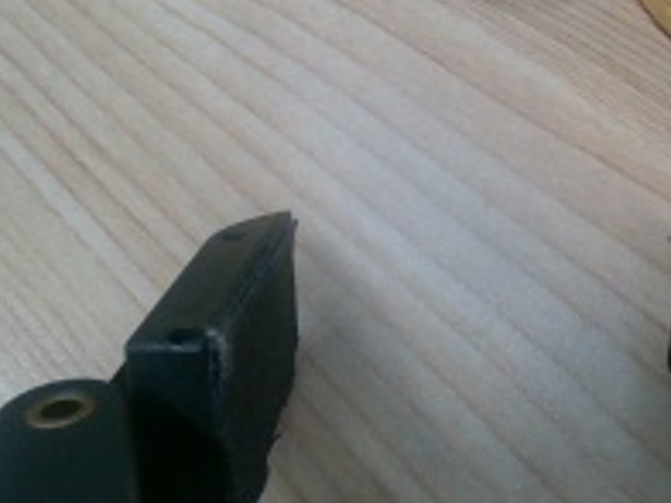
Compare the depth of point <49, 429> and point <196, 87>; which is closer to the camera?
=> point <49, 429>
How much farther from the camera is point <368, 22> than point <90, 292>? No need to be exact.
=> 2 centimeters
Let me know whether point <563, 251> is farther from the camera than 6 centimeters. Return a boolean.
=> true
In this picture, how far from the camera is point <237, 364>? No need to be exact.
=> 7 centimeters
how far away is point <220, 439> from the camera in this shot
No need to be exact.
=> 7 centimeters
